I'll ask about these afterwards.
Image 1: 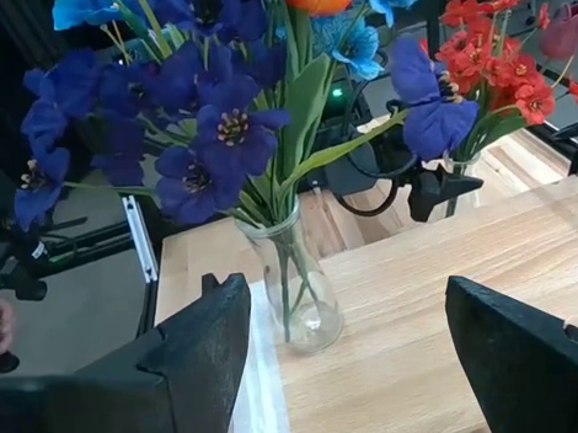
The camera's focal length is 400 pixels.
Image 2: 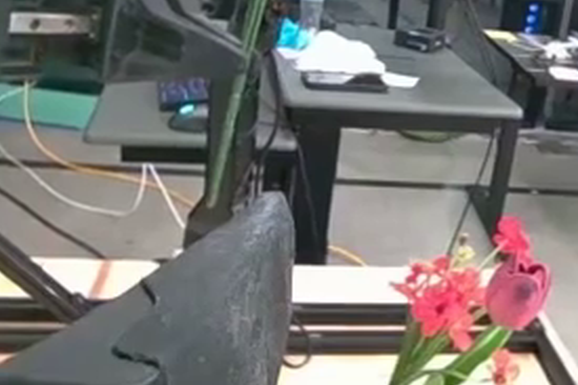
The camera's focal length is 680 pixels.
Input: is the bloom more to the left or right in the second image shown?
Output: right
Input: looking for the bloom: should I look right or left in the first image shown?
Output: left
